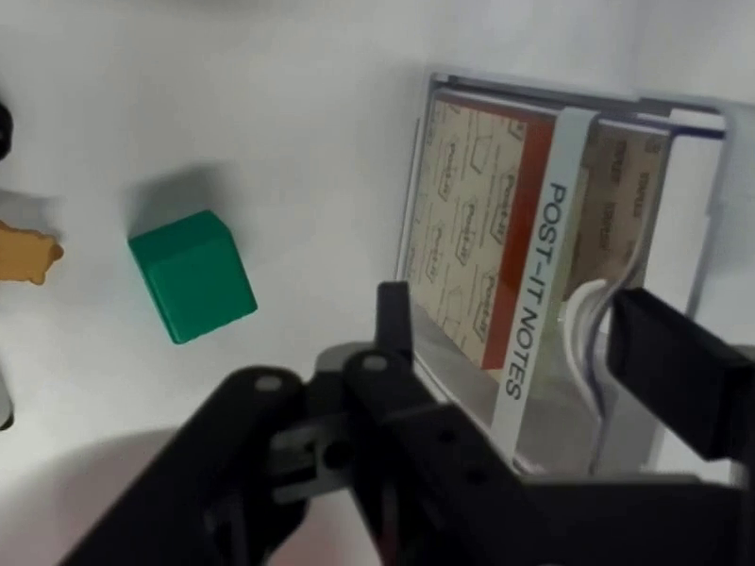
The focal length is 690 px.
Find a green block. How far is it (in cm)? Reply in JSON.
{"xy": [185, 253], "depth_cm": 21.9}
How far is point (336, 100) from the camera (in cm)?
25.6
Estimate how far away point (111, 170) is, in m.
0.23
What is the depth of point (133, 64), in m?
0.22
